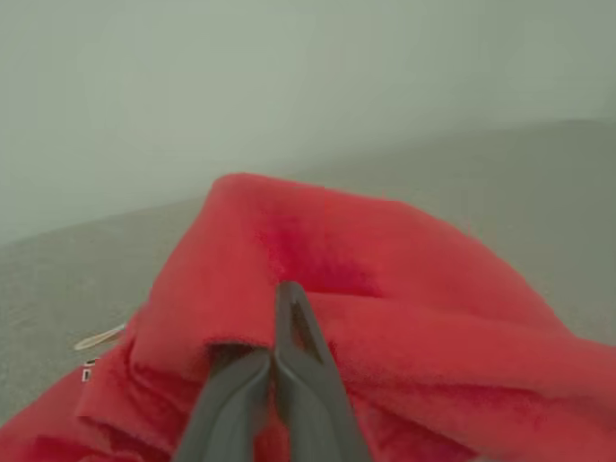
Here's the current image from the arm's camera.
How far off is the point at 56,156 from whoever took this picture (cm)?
39.7 cm
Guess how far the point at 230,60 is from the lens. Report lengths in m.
0.455 m
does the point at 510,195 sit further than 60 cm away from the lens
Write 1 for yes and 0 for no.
0
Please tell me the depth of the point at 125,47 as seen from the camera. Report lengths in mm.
383 mm
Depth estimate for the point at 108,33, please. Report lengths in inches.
14.5 in
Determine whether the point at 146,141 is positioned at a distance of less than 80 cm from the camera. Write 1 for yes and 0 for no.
1
